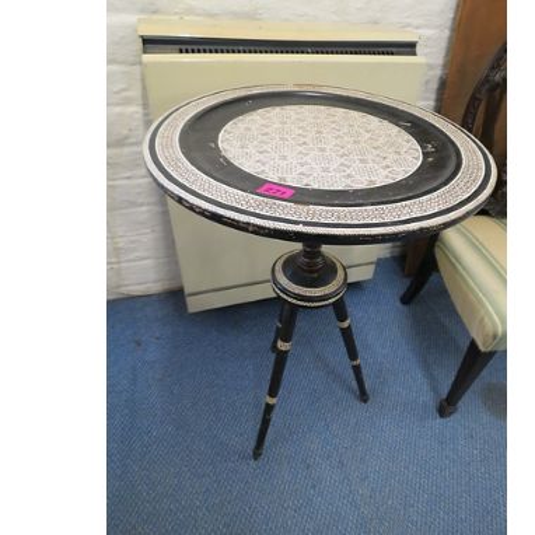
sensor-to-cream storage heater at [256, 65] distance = 1.1 meters.
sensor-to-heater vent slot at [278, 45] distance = 1.2 meters.
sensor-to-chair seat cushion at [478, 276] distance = 1.2 meters.
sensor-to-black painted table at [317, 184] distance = 0.8 meters.
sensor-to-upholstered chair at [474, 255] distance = 1.2 meters.
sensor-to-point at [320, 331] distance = 1.5 meters.
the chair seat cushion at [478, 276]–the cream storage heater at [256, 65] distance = 0.6 meters.
